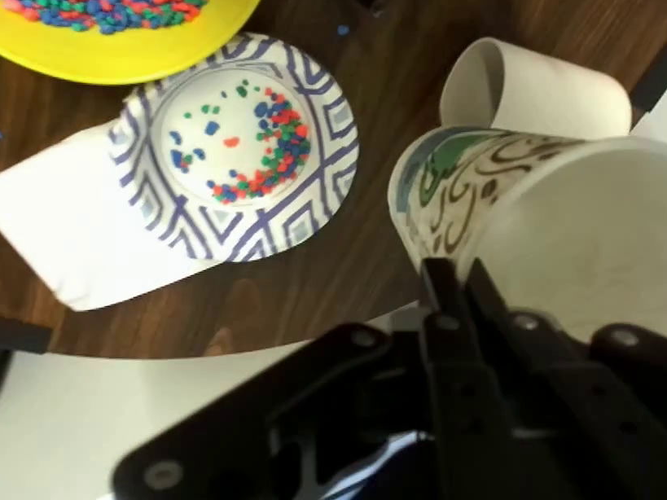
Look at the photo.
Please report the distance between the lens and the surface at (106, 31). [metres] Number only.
0.320
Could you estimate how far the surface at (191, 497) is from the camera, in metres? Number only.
0.083
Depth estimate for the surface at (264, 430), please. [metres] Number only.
0.095
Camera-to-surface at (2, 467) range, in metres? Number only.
1.006
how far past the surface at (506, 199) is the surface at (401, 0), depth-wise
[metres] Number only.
0.220
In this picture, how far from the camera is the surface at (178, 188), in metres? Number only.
0.402
